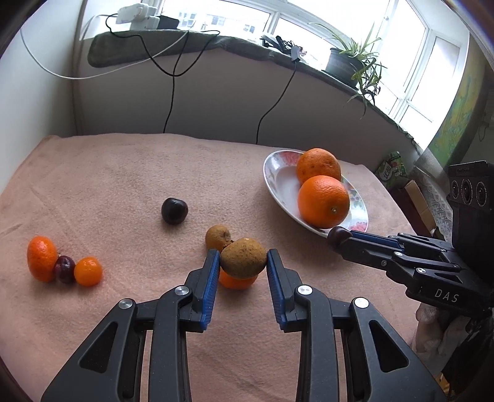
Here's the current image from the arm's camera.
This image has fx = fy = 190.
- If the small brown fruit at <242, 260> and the potted plant exchange spots in this image, where does the small brown fruit at <242, 260> sit relative to the potted plant, right or left?
- Right.
- If a detector's box for the small brown fruit at <242, 260> landed squarely on the potted plant, is the box displaced to the left or right of where it belongs?
- Right.
